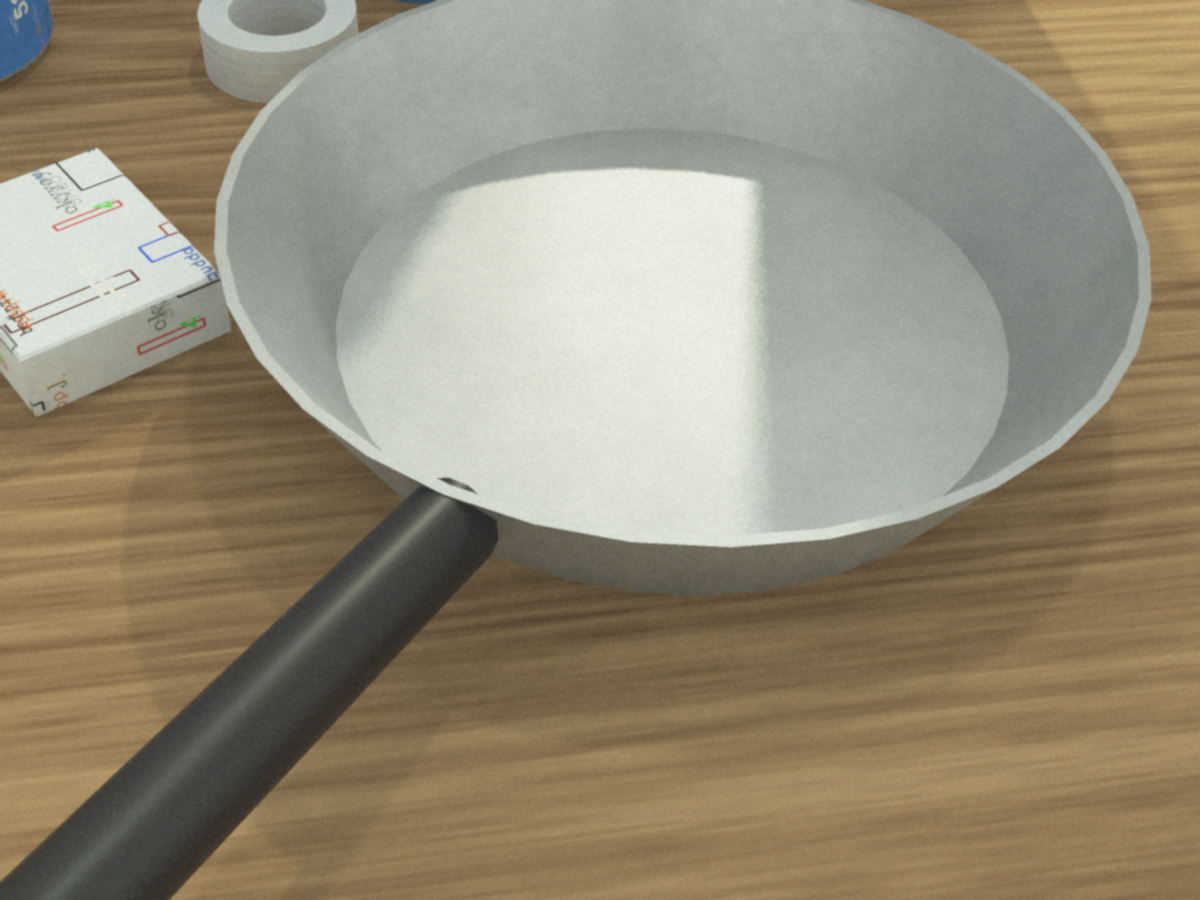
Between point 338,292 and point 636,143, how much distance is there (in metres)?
0.115

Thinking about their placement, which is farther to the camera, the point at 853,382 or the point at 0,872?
the point at 853,382

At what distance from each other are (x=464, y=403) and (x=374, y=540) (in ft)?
0.320

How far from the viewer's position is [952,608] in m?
0.388

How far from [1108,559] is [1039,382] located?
0.050 m

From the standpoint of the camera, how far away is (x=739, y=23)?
508 millimetres

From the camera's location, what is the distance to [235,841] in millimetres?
338

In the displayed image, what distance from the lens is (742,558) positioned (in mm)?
352

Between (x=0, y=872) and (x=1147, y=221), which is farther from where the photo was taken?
(x=1147, y=221)

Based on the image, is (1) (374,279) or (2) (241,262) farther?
(1) (374,279)

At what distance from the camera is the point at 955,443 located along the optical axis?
42.2 centimetres

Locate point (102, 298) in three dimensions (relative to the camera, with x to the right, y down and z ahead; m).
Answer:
(-0.130, -0.040, 0.425)

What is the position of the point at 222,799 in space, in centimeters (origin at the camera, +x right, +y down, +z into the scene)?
(-6.5, 6.0, 28.0)

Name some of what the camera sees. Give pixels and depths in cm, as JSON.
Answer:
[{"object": "box", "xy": [94, 283], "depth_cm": 42.9}]

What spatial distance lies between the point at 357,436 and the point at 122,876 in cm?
12.3

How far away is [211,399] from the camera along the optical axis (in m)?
0.430

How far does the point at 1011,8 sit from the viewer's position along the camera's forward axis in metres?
0.586

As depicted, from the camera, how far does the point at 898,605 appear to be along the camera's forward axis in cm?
38.8
